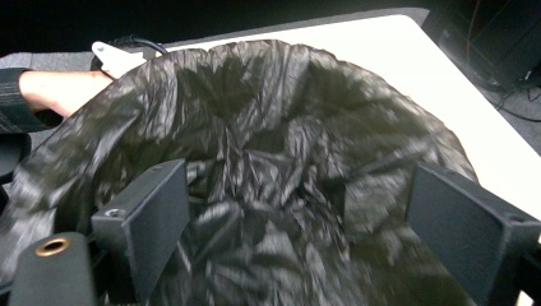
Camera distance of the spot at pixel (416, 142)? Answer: Maybe 173 millimeters.
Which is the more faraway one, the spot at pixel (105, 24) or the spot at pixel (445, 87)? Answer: The spot at pixel (105, 24) lies farther out.
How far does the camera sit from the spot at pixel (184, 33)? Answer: 1193 millimeters or so.
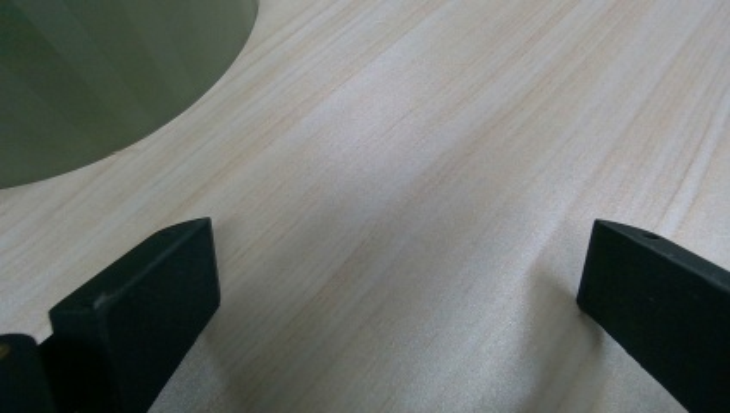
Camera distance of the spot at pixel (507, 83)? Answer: Maybe 133 millimeters.
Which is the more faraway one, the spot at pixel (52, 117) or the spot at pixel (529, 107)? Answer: The spot at pixel (529, 107) lies farther out.
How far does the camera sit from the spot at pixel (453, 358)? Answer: 93 millimeters or so.
